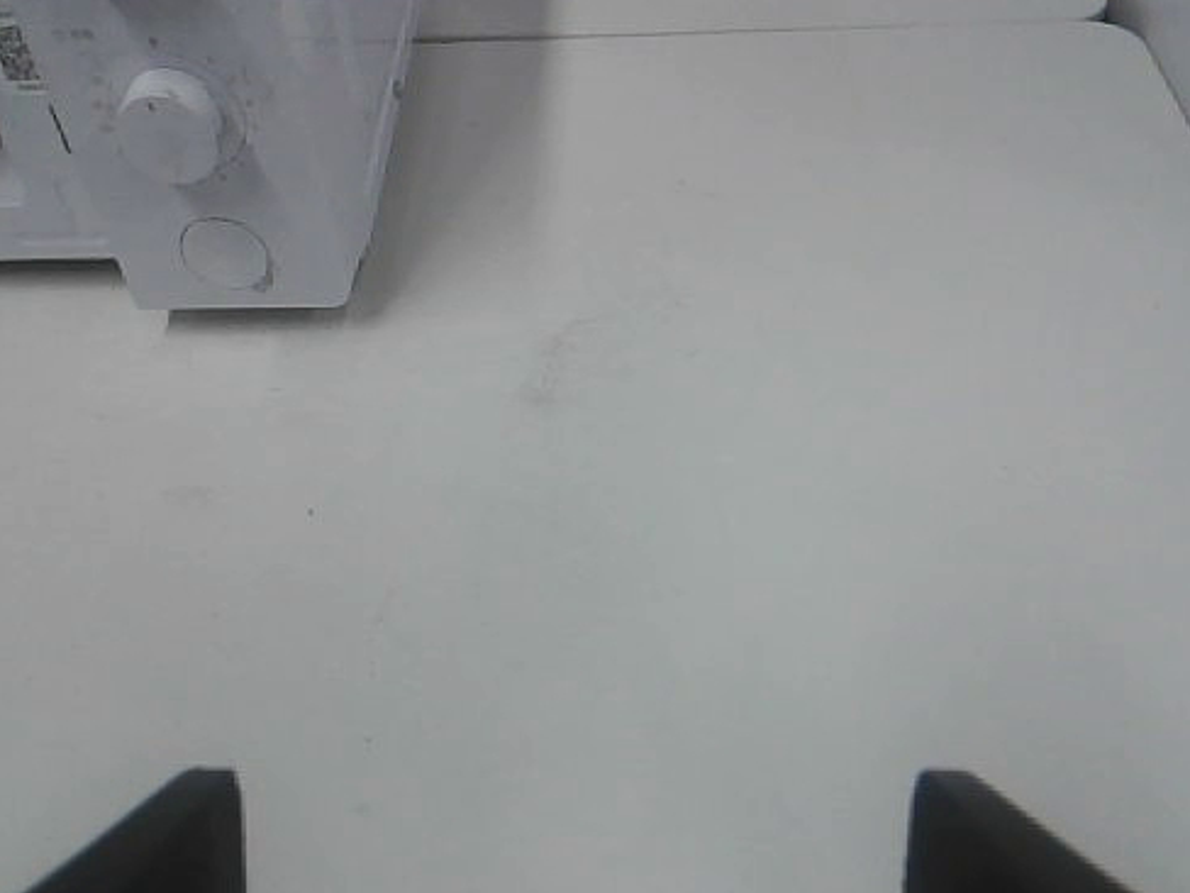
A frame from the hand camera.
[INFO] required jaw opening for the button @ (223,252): 1.4 in
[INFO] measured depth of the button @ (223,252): 19.5 in
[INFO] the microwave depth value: 17.3 in
